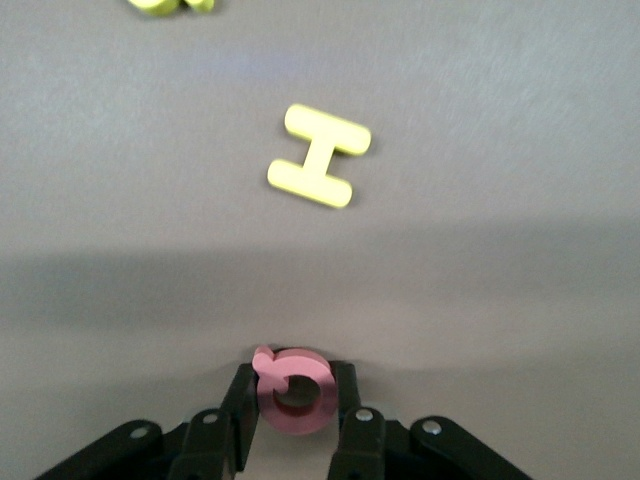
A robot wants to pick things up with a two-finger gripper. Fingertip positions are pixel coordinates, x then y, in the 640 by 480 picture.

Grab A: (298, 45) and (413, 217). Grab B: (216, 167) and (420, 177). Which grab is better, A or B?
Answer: B

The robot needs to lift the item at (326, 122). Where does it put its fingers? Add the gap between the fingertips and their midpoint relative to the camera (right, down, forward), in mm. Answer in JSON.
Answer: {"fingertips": [[250, 134], [386, 181]], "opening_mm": 54, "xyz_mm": [-1, -31, 145]}

